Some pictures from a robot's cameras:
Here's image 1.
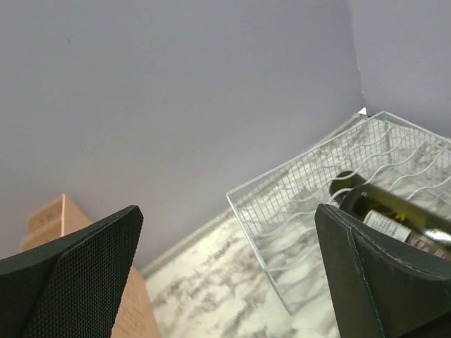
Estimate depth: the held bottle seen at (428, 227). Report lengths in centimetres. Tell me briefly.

28.1 cm.

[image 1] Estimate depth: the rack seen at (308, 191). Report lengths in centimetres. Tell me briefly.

Depth: 73.1 cm.

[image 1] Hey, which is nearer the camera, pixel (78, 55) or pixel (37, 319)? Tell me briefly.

Pixel (37, 319) is nearer the lens.

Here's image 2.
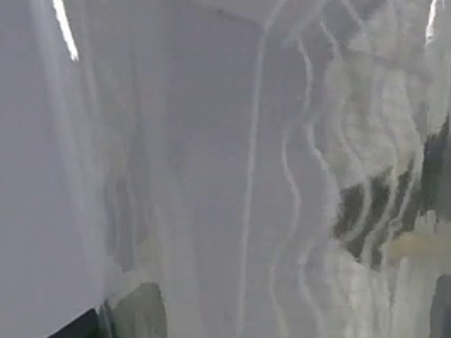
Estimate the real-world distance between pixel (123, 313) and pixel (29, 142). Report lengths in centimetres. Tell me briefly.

Best guess: 63.1 cm.

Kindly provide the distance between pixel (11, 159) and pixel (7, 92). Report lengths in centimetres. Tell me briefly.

It's about 7.0 cm.

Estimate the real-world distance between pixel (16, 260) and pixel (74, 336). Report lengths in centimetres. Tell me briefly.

Straight line: 59.4 cm.

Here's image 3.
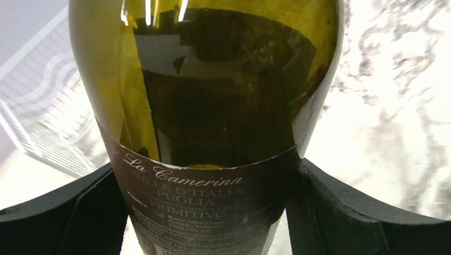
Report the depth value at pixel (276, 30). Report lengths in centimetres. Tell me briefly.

6.4 cm or so.

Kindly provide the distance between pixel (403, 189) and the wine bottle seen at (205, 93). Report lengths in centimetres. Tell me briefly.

The distance is about 26.5 cm.

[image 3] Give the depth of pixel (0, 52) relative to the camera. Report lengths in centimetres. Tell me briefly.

Approximately 50.8 cm.

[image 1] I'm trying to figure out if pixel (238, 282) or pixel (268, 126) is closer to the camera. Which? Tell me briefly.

Pixel (238, 282) is nearer the lens.

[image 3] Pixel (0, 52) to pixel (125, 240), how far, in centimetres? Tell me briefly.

They're about 43.6 cm apart.

